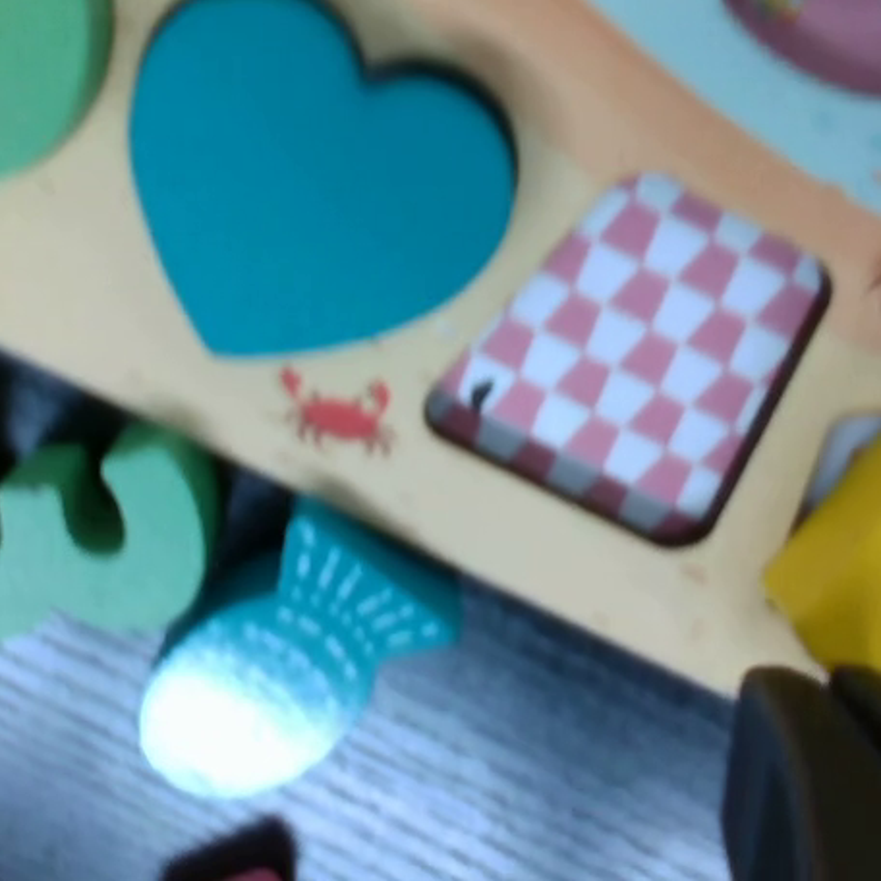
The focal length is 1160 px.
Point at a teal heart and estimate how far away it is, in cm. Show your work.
Position in the image: (323, 199)
Opposite edges: (141, 202), (494, 106)
Span in pixels = sqrt((494 - 141)^2 + (202 - 106)^2) = 366 px
Physical span ≈ 3.4 cm
Depth = focal length * physical span / span in pixels = 1160 * 3.4 / 366 = 10.8 cm
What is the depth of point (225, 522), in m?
0.138
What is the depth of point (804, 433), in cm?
12.3
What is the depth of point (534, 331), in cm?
12.4
